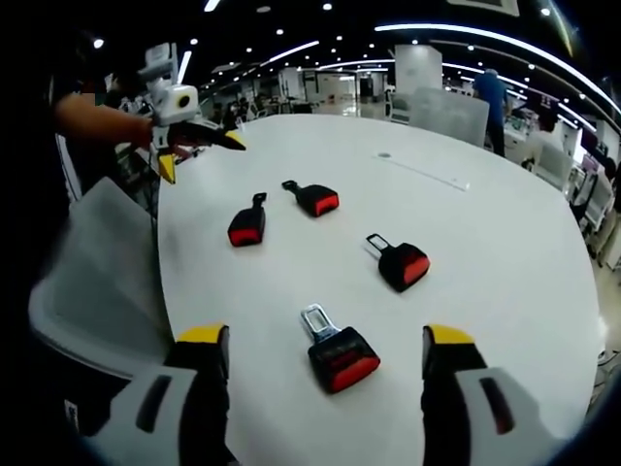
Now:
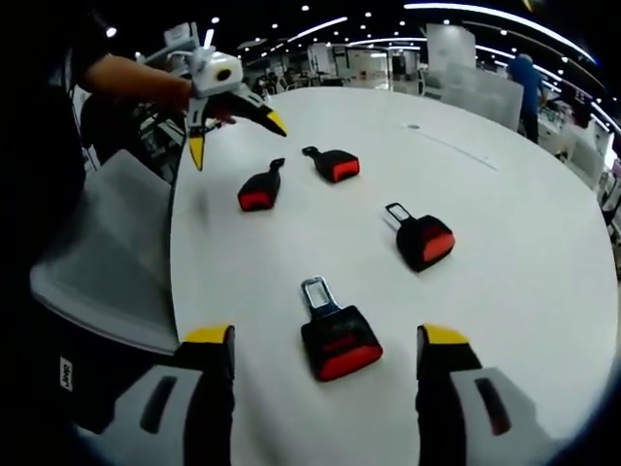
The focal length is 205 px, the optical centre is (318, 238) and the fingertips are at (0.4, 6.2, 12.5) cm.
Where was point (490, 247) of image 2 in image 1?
[462, 264]
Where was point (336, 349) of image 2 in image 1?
[342, 363]
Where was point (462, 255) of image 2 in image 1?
[438, 275]
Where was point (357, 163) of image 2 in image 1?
[336, 198]
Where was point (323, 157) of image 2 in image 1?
[304, 192]
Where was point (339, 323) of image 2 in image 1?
[340, 342]
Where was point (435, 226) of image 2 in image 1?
[411, 252]
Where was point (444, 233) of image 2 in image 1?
[420, 257]
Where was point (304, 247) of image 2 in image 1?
[296, 278]
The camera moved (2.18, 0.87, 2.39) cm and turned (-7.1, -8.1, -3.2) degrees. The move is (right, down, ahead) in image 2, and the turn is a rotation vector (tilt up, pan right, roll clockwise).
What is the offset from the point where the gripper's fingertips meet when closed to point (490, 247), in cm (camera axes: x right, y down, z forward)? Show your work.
In image 1: (462, 264)
Lens distortion: too large to triangulate
Depth by eye ≈ 17.8 cm
Right of the camera ≈ 20.2 cm
Down from the camera ≈ 1.1 cm
From the fingertips = (right, down, depth) - fingertips = (20.2, 1.1, 17.8) - (0.4, 6.2, 12.5) = (19.8, -5.1, 5.3) cm
Between the fingers? no
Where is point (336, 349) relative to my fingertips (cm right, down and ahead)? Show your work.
In image 1: (342, 363)
Lens distortion: large, but it has little effect on this depth
With the camera's turn undone = (342, 363) rotated by (7.1, 8.1, 3.2) degrees = (363, 335)
Disparity in x = 363 - 336 = 27 px
Pixels from centre = 363 - 318 = 45 px
Depth = (focal length * move right - pixels from centre * move ahead) / disparity = (205 * 2.18 - 45 * 2.39) / 27 = (446.9 - 107.55) / 27 = 339.35 / 27 = 12.6 cm
Right of the camera ≈ 1.2 cm
Down from the camera ≈ 7.7 cm
From the fingertips = (right, down, depth) - fingertips = (1.2, 7.7, 12.6) - (0.4, 6.2, 12.5) = (0.8, 1.5, 0.1) cm
Between the fingers? maybe
